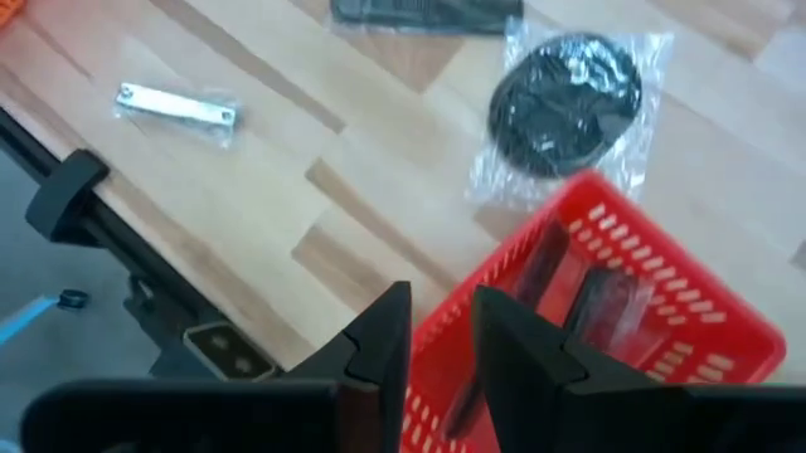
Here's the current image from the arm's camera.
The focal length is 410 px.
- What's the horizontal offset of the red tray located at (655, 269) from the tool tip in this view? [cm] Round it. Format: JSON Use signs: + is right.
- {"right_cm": 11}
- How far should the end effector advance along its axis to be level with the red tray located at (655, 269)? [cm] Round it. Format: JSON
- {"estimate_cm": 8}
